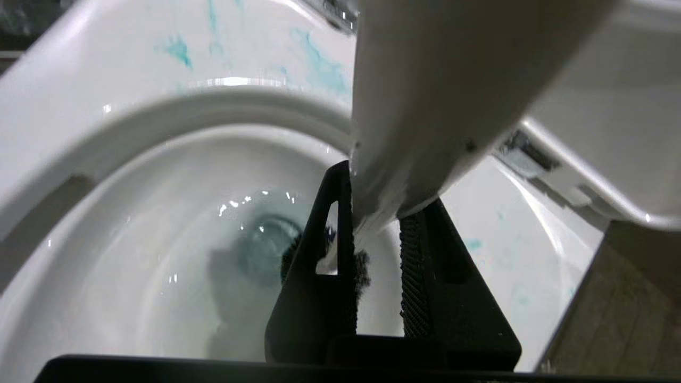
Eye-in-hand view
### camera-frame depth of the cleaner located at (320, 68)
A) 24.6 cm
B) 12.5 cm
A) 24.6 cm

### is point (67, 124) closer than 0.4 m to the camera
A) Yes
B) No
A) Yes

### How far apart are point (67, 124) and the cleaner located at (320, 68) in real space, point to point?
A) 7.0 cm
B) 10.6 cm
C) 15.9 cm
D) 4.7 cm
C) 15.9 cm

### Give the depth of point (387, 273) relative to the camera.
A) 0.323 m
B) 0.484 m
A) 0.323 m

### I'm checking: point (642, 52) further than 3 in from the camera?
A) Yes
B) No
A) Yes

